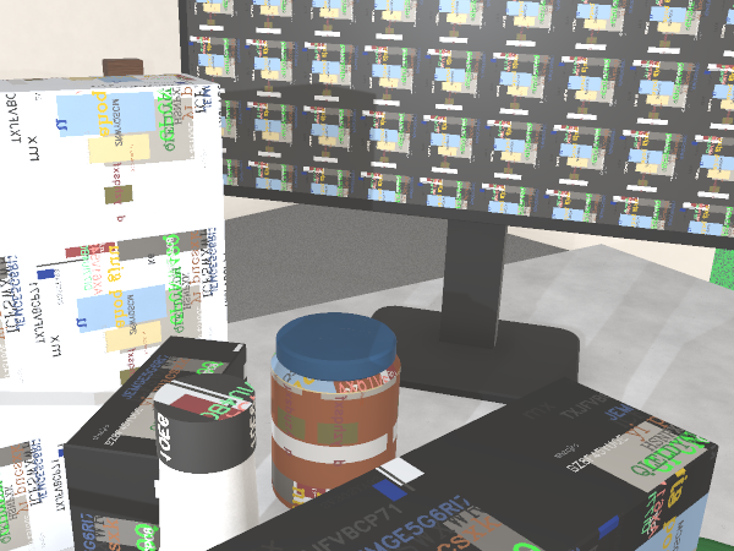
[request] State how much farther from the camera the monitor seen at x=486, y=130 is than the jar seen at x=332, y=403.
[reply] ~20.4 cm
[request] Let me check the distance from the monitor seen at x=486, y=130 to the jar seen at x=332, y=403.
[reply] ~32.1 cm
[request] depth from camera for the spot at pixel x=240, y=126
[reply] ~77.1 cm
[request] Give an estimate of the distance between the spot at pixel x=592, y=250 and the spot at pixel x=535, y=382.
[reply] ~45.8 cm
